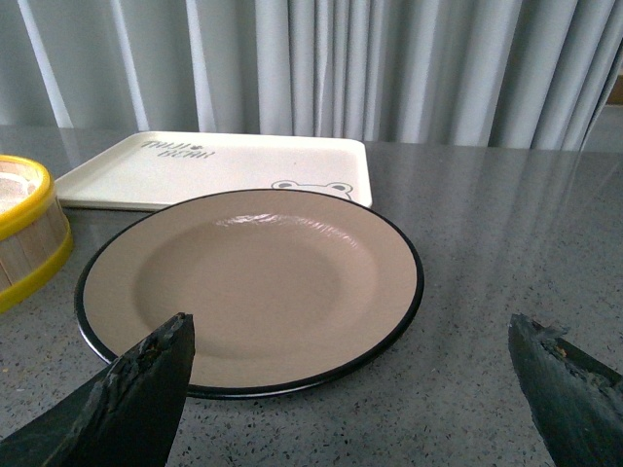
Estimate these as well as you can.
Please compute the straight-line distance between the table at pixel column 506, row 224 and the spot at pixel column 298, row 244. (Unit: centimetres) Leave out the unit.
24.5
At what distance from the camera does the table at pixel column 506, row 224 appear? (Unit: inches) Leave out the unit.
16.8
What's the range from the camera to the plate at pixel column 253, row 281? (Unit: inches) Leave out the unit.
11.9
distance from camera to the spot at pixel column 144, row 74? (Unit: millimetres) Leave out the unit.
646
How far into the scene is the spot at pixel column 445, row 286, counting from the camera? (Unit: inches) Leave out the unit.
12.8
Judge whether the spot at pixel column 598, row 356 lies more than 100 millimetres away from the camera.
Yep.
